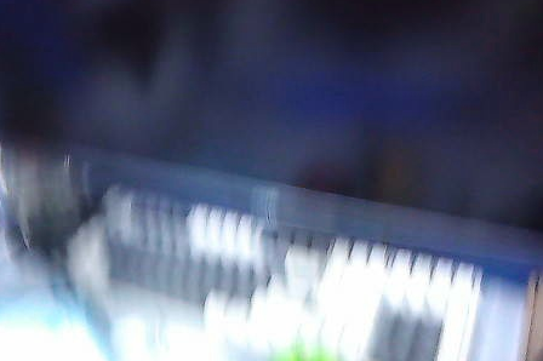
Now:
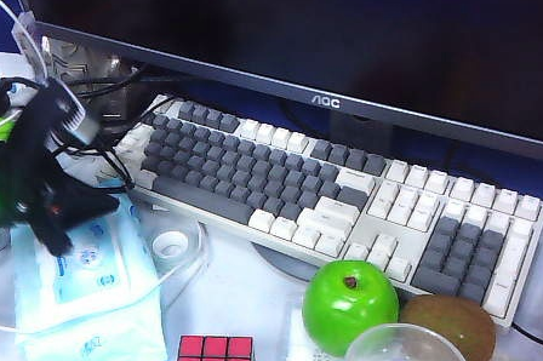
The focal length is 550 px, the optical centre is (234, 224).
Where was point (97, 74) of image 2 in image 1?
[50, 183]
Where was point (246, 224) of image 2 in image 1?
[202, 317]
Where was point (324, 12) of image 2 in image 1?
[251, 125]
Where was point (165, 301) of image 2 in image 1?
out of view
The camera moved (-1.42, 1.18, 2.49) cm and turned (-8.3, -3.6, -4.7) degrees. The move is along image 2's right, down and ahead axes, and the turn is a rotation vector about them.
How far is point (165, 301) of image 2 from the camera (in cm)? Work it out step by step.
Match in image 1: out of view, so can't triangulate
Depth by eye: about 52.7 cm
